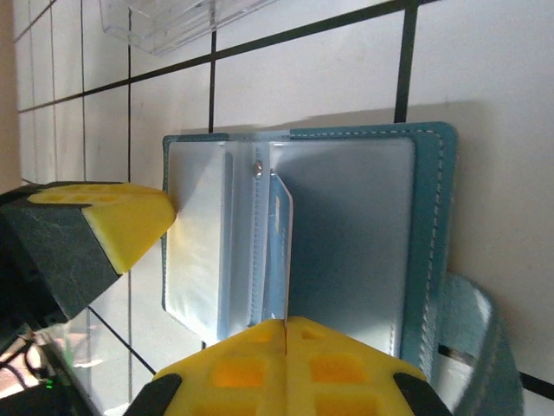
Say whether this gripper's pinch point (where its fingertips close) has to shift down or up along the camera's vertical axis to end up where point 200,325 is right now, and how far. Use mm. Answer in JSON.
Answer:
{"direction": "down", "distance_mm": 21}

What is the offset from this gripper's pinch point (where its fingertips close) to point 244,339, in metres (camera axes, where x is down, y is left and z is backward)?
(-0.005, 0.009, 0.015)

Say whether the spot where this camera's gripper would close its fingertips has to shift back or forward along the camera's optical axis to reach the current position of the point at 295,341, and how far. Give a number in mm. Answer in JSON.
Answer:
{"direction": "back", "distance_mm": 17}

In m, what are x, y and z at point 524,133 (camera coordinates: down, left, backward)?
(-0.019, -0.060, -0.082)

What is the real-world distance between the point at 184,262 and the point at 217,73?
94 millimetres

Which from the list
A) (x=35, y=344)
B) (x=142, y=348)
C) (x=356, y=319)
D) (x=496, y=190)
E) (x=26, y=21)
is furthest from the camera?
(x=35, y=344)

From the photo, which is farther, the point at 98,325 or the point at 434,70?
the point at 98,325

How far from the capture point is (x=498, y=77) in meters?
0.09

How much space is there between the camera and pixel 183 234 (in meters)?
0.17

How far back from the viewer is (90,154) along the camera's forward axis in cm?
29.9

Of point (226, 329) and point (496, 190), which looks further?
point (226, 329)

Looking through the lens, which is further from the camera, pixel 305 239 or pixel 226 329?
pixel 226 329

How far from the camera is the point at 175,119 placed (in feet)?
0.64

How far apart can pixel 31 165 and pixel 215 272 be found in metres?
0.46

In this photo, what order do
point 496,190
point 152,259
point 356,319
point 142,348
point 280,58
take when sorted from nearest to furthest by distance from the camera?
1. point 496,190
2. point 356,319
3. point 280,58
4. point 152,259
5. point 142,348

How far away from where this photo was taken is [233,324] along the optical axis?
0.15 metres

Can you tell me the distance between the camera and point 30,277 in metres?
0.15

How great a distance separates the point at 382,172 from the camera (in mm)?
99

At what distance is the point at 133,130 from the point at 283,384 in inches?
8.60

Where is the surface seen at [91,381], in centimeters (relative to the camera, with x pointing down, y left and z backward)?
(17.0, 18.6, -33.9)

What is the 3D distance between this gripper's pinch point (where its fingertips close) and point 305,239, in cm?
3.7

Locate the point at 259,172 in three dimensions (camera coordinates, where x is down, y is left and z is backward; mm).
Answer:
(-16, 7, -135)

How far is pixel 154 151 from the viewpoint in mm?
215

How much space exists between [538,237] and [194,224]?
131 mm

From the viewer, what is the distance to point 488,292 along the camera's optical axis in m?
0.09

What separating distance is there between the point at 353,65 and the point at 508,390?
0.334ft

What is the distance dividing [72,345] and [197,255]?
31.7 cm
